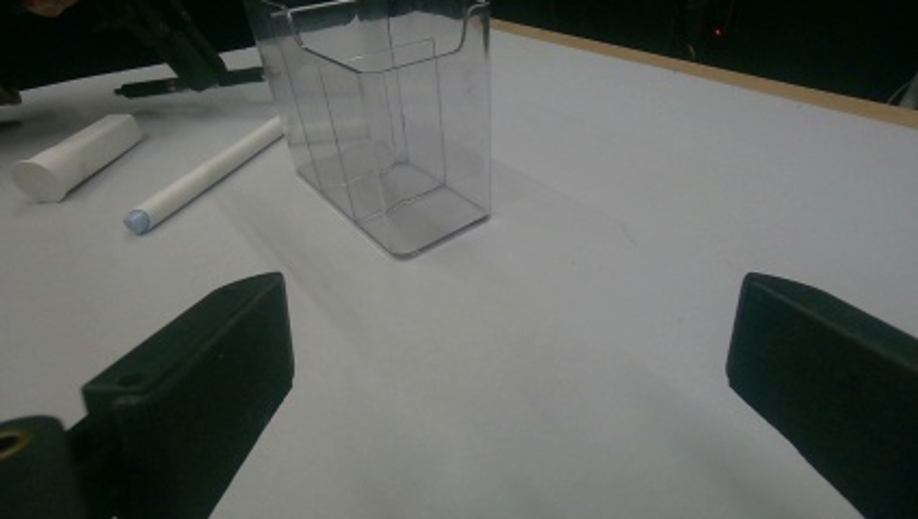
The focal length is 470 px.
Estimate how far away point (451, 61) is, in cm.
18.3
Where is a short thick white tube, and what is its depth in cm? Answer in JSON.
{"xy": [68, 163], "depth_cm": 28.4}
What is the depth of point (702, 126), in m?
0.325
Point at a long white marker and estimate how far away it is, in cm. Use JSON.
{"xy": [161, 206], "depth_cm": 25.5}
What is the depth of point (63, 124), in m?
0.379
